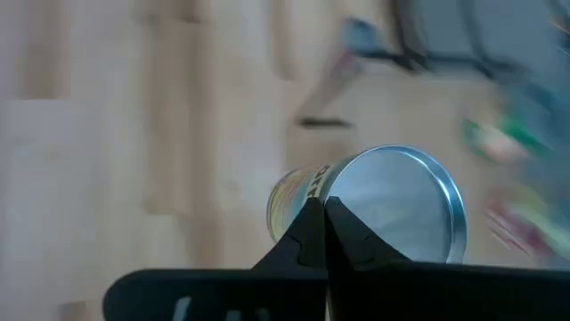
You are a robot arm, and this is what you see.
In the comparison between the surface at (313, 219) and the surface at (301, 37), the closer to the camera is the surface at (313, 219).
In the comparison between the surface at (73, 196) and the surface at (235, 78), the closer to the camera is the surface at (73, 196).
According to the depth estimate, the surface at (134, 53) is 38 cm from the camera.
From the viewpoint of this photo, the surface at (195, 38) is 40 cm away.
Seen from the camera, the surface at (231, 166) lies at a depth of 37 cm.
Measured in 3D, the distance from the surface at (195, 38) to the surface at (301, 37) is 16 cm.
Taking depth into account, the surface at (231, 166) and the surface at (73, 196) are 18 cm apart.
